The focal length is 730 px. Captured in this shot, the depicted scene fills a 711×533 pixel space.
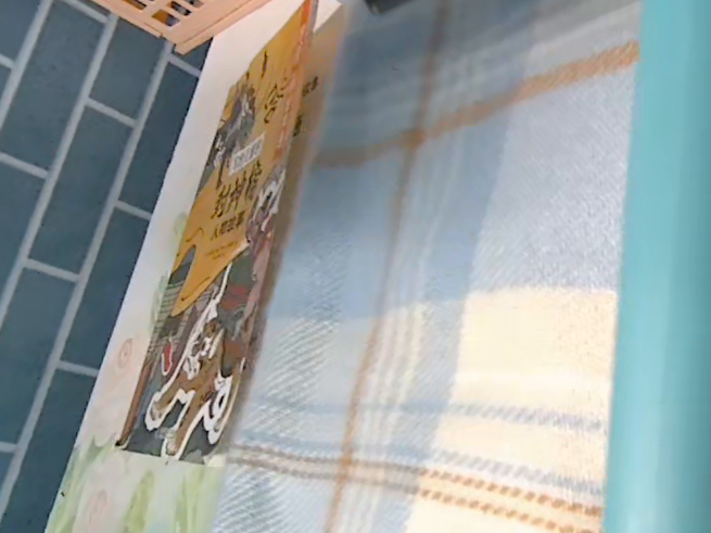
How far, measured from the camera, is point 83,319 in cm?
67.7

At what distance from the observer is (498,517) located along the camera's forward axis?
0.150 metres

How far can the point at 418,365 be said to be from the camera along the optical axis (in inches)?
7.58

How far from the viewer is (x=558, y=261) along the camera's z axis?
0.160 meters

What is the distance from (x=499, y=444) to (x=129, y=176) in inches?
23.01

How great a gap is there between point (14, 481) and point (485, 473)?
0.571m

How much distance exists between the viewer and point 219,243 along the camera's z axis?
0.461 m

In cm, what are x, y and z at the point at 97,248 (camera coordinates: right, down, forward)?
(-18.6, -1.0, 68.3)

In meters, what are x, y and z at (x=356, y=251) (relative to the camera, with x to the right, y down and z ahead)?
(0.003, -0.004, 0.241)

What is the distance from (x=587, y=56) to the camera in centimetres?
17.6

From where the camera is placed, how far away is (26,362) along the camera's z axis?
658 millimetres

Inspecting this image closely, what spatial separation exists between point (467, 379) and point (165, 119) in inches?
22.80

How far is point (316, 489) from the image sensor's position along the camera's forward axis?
0.220 metres

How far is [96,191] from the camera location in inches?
26.94

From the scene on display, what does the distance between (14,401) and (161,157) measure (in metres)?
0.205

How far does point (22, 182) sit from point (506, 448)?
575mm

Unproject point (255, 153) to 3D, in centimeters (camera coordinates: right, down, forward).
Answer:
(-4.7, -5.6, 45.1)

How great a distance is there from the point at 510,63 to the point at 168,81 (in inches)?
21.65
